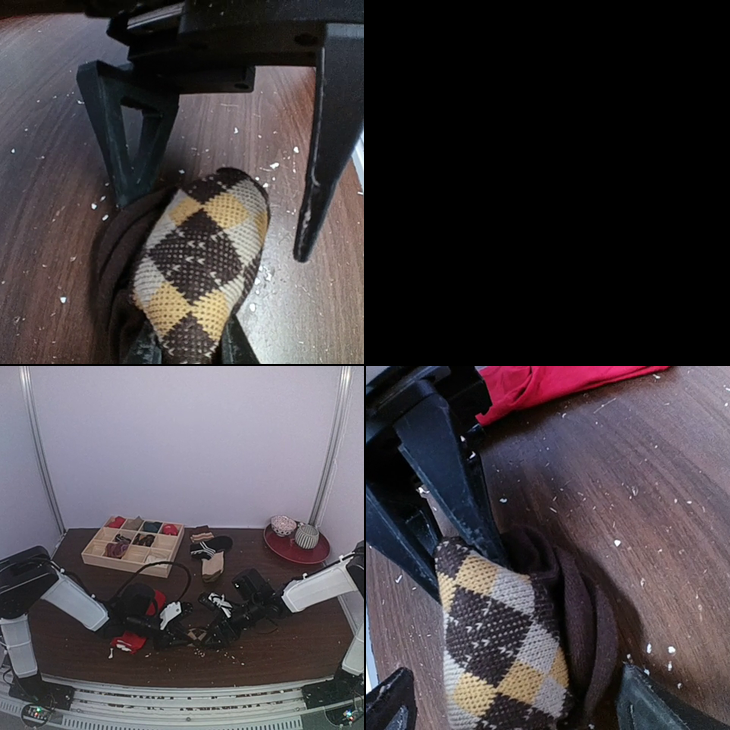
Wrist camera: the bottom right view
<question>Give me the side offset to the red sock near [569, 382], measured from the fingertips.</question>
<answer>right 3.7 centimetres</answer>
<question>Need the vertical delta between the gripper's pointing axis and the red sock near [569, 382] in end-effector coordinates.</question>
<answer>up 13.0 centimetres</answer>
<question>How far must I push the gripper forward so the fingertips line up with the red sock near [569, 382]?</question>
<answer>11.4 centimetres</answer>
